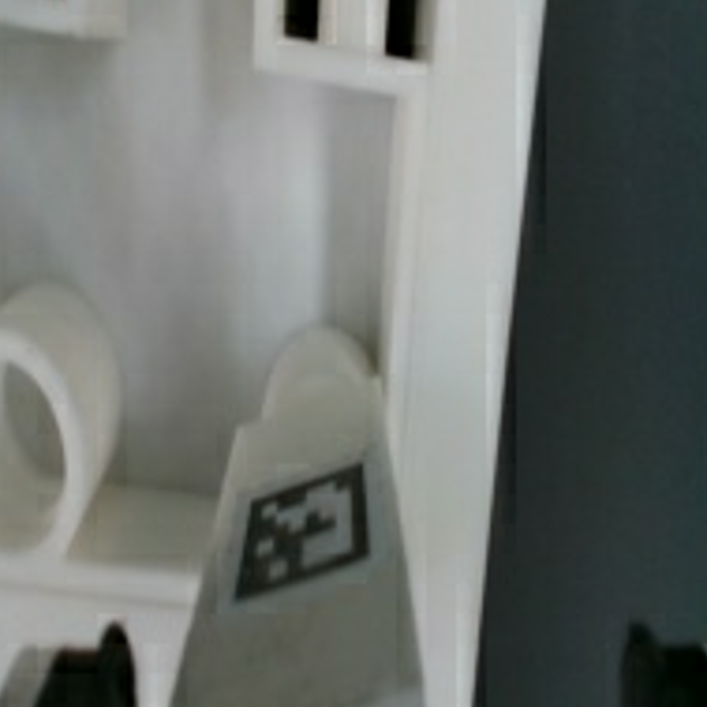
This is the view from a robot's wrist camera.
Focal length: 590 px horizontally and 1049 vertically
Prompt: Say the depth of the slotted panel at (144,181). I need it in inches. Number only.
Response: 5.8

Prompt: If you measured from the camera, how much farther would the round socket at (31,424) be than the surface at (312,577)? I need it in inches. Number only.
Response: 2.7

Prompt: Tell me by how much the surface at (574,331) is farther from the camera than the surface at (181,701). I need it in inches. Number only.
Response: 3.4

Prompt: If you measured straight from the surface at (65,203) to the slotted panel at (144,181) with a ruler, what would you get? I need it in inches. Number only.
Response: 0.8

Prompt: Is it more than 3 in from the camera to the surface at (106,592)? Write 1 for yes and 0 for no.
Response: 1

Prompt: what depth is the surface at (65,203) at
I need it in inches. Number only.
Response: 5.8

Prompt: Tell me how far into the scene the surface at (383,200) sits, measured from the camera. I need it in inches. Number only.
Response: 6.0

